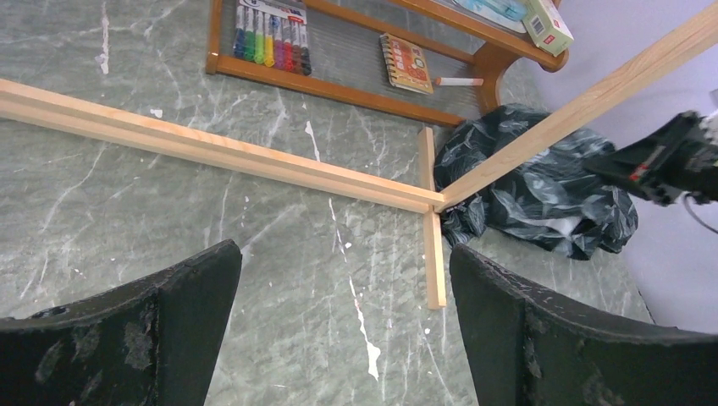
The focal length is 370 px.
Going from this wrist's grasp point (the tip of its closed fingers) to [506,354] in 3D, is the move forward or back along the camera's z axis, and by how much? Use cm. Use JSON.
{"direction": "back", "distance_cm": 5.8}

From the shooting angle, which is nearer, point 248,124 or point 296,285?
point 296,285

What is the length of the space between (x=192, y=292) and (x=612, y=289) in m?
0.762

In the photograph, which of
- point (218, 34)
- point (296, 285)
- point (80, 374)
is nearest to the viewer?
point (80, 374)

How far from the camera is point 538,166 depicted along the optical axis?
0.519m

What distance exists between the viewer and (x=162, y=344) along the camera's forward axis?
90 millimetres

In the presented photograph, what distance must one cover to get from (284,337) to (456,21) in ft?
1.397

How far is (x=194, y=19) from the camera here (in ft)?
1.542

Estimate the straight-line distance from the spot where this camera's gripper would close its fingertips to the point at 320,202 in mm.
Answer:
301

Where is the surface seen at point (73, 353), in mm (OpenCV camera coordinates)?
(-49, 26, 62)

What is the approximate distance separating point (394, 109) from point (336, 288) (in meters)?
0.285

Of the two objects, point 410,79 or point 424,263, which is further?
point 410,79

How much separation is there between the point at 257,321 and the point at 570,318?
33.2 cm

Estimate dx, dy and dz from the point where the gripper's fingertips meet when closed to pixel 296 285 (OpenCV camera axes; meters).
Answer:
(-0.060, 0.069, 0.243)

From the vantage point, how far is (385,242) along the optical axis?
0.468 metres

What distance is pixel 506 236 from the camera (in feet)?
1.895

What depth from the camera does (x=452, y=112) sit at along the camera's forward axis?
0.641 m

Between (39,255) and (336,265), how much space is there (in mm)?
271

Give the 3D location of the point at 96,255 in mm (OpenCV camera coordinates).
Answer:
(-231, 44, 320)

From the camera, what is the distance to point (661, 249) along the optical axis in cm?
70.5

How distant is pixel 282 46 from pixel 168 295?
452 millimetres

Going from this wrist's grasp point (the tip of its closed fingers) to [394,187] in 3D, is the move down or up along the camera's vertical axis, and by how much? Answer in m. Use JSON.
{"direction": "up", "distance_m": 0.039}

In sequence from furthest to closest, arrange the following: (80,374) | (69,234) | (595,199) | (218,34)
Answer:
(595,199) → (218,34) → (69,234) → (80,374)

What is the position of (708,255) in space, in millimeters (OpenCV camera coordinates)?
(629, 89, 649)

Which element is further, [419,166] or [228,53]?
[419,166]

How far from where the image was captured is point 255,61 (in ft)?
1.495

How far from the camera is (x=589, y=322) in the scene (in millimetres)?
70
